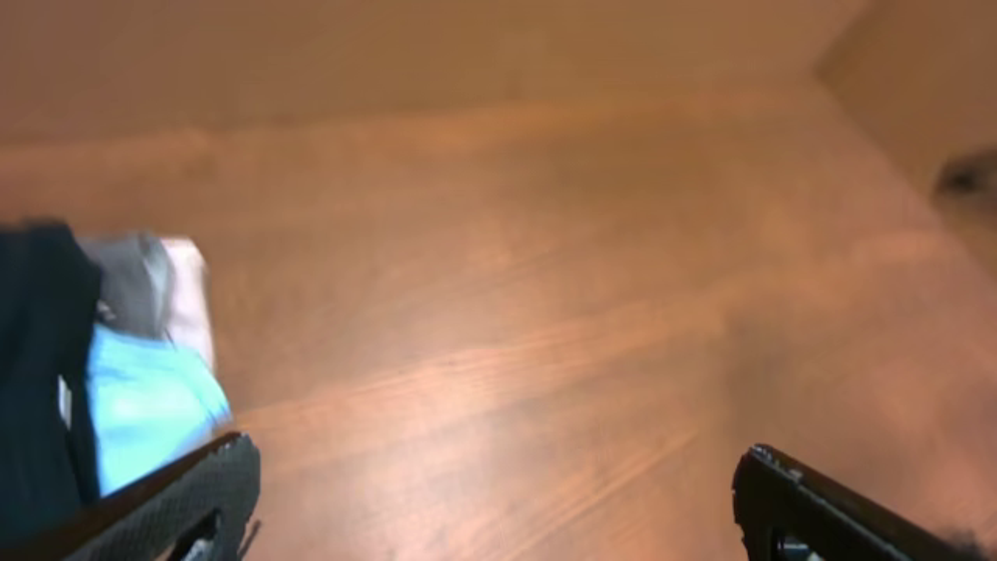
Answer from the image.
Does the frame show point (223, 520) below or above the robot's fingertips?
In the frame, point (223, 520) is below the robot's fingertips.
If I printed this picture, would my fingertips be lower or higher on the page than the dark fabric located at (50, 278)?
The fingertips are lower in the picture.
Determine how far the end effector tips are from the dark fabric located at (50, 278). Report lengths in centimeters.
About 40.4 centimeters straight-line.
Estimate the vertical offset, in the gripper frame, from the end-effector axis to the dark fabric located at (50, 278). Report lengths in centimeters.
Move the gripper 7.9 centimeters down.
